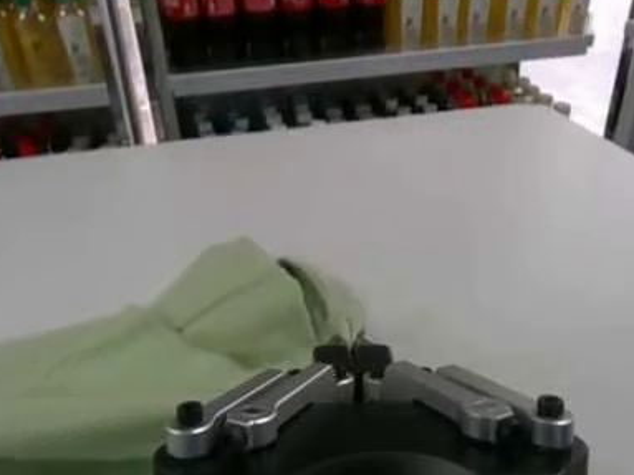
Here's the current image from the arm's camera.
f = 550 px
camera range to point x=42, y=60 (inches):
39
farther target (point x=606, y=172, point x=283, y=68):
point x=283, y=68
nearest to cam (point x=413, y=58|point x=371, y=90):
point x=413, y=58
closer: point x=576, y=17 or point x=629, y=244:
point x=629, y=244
